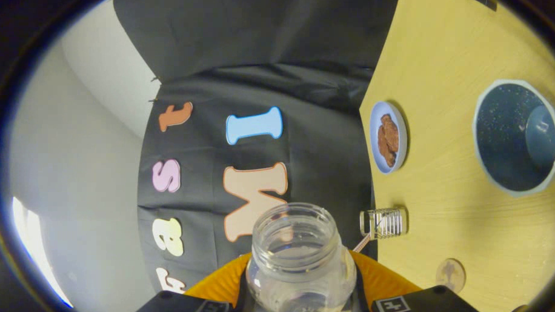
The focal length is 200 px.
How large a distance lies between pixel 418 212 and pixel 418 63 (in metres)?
0.378

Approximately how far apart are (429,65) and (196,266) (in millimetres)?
1189

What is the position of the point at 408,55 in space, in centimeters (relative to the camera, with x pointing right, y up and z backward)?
(29.7, 29.3, -34.0)

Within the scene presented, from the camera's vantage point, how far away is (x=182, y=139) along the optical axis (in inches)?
41.69

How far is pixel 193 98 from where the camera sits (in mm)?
1183

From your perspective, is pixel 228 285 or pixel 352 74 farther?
pixel 352 74

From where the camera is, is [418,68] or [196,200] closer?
[418,68]

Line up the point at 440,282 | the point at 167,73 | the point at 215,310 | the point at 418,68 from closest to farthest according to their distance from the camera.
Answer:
the point at 215,310, the point at 440,282, the point at 418,68, the point at 167,73

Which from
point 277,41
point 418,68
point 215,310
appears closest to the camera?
point 215,310

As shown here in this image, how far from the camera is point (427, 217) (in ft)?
0.939

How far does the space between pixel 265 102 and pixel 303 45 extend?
0.389 m

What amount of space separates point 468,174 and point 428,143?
0.131m

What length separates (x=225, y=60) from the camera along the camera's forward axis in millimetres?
1037

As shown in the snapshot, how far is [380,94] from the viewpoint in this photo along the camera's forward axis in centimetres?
53.8

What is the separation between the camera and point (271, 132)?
2.934ft

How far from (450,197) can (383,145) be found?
281mm

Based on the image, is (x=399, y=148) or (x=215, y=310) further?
(x=399, y=148)

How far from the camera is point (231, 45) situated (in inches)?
35.98

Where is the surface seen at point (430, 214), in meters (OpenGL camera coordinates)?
(0.287, -0.122, -0.278)

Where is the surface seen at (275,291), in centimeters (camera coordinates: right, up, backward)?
(-0.4, -8.4, -8.4)

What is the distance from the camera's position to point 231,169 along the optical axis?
88.0cm

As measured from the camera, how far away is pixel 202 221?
0.826m

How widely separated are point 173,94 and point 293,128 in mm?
1011
